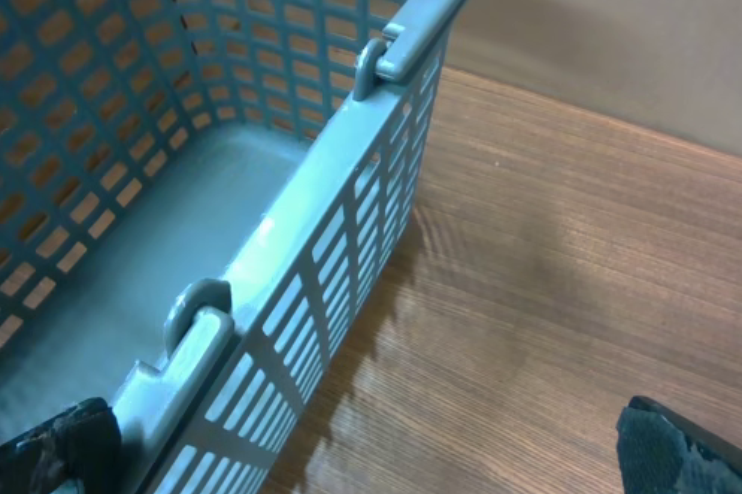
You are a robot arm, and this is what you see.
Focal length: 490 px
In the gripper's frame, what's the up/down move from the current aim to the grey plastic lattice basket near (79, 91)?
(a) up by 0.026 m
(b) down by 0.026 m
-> a
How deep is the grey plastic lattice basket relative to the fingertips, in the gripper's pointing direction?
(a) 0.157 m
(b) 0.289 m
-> b
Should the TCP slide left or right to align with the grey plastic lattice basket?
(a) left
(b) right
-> a
